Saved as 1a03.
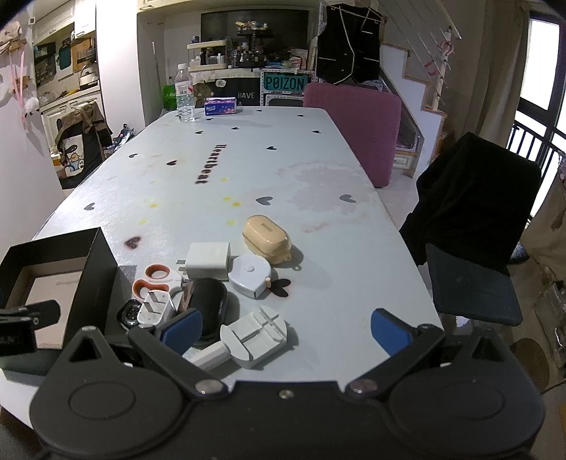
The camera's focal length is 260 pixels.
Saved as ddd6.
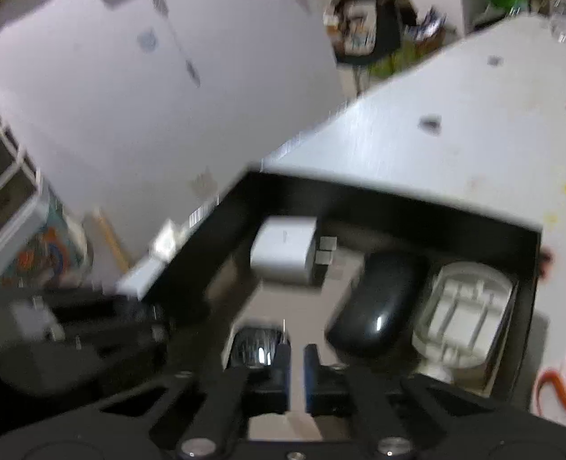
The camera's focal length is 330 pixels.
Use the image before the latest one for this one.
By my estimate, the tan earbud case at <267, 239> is 322 mm from the camera.
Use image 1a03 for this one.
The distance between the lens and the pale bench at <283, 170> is 547 mm.
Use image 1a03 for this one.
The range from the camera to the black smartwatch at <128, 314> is 251 mm.
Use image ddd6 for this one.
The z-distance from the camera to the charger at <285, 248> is 231 mm.
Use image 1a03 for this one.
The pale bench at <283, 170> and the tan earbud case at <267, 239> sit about 273 mm from each other.
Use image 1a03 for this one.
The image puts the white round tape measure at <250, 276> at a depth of 303 mm.
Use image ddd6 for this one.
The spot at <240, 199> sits 240 mm from the camera.
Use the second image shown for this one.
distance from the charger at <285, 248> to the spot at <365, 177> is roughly 122 mm
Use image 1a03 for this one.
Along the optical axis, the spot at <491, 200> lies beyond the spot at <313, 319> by 458 mm.
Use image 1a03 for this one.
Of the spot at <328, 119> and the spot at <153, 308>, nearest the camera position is the spot at <153, 308>.
